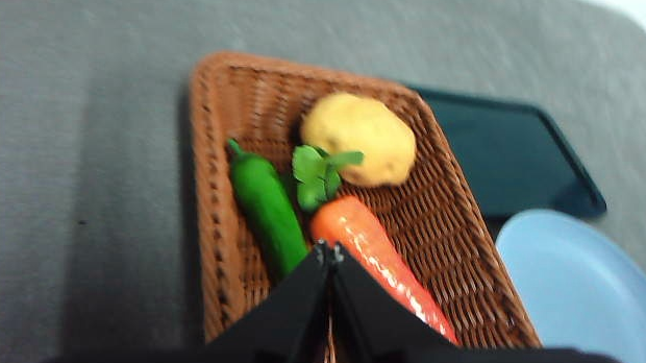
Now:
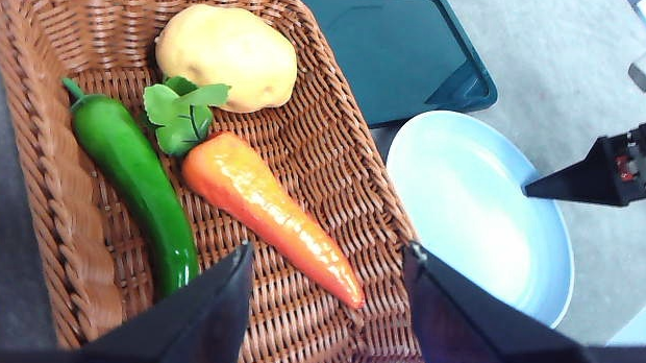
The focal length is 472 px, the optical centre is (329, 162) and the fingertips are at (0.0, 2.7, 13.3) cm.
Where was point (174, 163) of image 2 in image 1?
[301, 220]
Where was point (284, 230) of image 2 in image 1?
[396, 292]
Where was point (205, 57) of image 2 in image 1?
[342, 133]
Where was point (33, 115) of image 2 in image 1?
[212, 157]
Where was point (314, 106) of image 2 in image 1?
[427, 188]
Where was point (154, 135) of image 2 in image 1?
[294, 190]
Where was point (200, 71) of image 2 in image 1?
[336, 144]
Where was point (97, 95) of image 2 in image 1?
[252, 154]
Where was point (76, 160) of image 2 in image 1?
[230, 203]
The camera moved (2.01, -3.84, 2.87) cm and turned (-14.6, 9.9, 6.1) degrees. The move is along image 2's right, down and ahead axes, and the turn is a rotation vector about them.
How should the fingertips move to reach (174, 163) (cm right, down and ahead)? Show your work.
Match in image 1: (301, 220)
Lens distortion: small
Corrected for the turn = (301, 220) rotated by (14.6, -9.9, -6.1) degrees = (217, 106)
Disparity in y = 106 - 163 = -57 px
Pixels from centre = 106 - 162 = -56 px
Depth = (focal length × move down - pixels from centre × move ahead) / disparity = (472 × (-3.84) - (-56) × 2.87) / (-57) = (-1812.48 - (-160.72)) / (-57) = -1651.76 / (-57) = 29.0 cm
Right of the camera = (x - centre x) × depth / focal length = (174 - 329) × 29.0 / 472 = -9.5 cm
Down from the camera = (y - centre y) × depth / focal length = (163 - 162) × 29.0 / 472 = 0.1 cm
Offset = (right, down, depth) - fingertips = (-9.5, 0.1, 29.0) - (0.0, 2.7, 13.3) = (-9.5, -2.6, 15.7) cm
Would closing now pinch that exact spot? no
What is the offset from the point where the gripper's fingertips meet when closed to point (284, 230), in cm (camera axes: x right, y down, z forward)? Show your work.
Match in image 1: (396, 292)
Lens distortion: small
Corrected for the turn = (396, 292) rotated by (14.6, -9.9, -6.1) degrees = (319, 165)
Disparity in y = 165 - 230 = -65 px
Pixels from centre = 165 - 162 = 3 px
Depth = (focal length × move down - pixels from centre × move ahead) / disparity = (472 × (-3.84) - 3 × 2.87) / (-65) = (-1812.48 - 8.61) / (-65) = -1821.09 / (-65) = 28.0 cm
Right of the camera = (x - centre x) × depth / focal length = (284 - 329) × 28.0 / 472 = -2.7 cm
Down from the camera = (y - centre y) × depth / focal length = (230 - 162) × 28.0 / 472 = 4.0 cm
Offset = (right, down, depth) - fingertips = (-2.7, 4.0, 28.0) - (0.0, 2.7, 13.3) = (-2.7, 1.3, 14.7) cm
Would closing now pinch that exact spot? no
